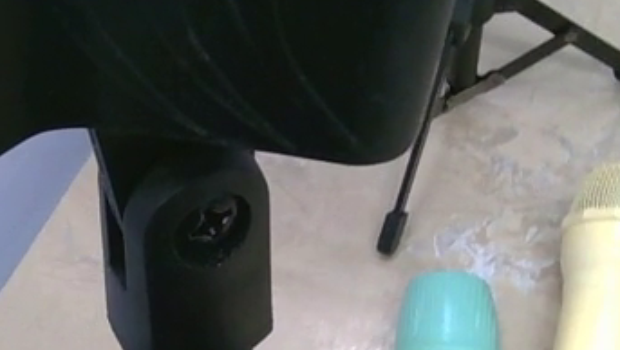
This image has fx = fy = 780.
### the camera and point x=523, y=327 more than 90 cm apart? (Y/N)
N

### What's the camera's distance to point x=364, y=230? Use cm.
I'd estimate 39.7 cm.

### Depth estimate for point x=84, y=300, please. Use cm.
It's about 39.0 cm away.

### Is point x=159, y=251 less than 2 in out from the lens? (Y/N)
N

